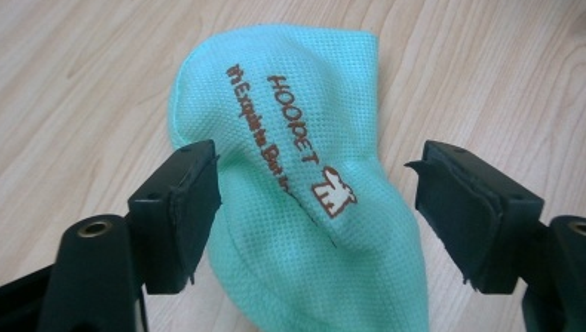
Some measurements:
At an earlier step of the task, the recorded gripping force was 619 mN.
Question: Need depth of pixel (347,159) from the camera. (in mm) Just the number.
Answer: 160

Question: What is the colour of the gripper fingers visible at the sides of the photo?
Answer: Black

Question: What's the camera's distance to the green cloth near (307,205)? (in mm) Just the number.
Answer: 137

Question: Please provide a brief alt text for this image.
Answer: A soft fabric item with lettering lies on a wooden surface between two gripper fingers.

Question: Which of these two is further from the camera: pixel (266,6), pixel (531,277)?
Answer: pixel (266,6)

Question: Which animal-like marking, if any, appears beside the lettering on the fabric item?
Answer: A small white dog-like figure with a brown outline appears beside the lettering.

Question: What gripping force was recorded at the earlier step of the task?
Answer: The gripping force recorded at the earlier step was 619 mN.

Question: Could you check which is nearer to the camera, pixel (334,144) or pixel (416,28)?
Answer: pixel (334,144)

